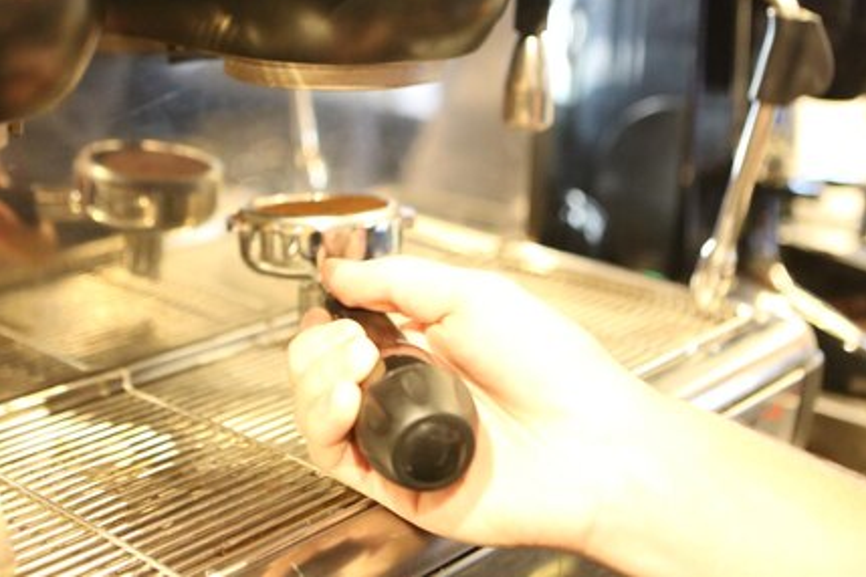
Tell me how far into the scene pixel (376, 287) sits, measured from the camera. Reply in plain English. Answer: Pixel (376, 287) is at a depth of 889 mm.
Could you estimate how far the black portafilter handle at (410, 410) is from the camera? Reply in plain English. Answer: The black portafilter handle at (410, 410) sits 754 mm from the camera.
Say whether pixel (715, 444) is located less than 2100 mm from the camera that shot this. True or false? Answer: true
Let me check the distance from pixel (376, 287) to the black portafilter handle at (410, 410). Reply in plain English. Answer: Measured point to point, pixel (376, 287) and the black portafilter handle at (410, 410) are 140 mm apart.
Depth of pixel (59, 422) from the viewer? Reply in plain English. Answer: As far as I can tell, pixel (59, 422) is 934 mm from the camera.
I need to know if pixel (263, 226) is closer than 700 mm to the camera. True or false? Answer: false
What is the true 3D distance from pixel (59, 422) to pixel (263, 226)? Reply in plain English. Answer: In the real scene, pixel (59, 422) and pixel (263, 226) are separated by 140 mm, point to point.
